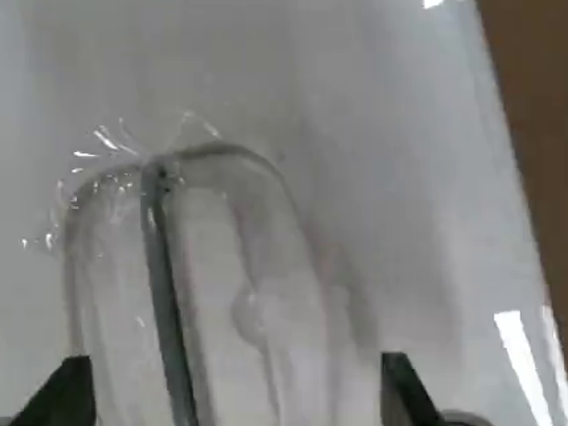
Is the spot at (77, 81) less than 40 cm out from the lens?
yes
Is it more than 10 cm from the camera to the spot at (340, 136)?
yes
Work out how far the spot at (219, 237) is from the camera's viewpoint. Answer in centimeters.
20.8 cm
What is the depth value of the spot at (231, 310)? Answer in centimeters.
20.7 cm
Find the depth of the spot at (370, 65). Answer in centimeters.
19.2 cm
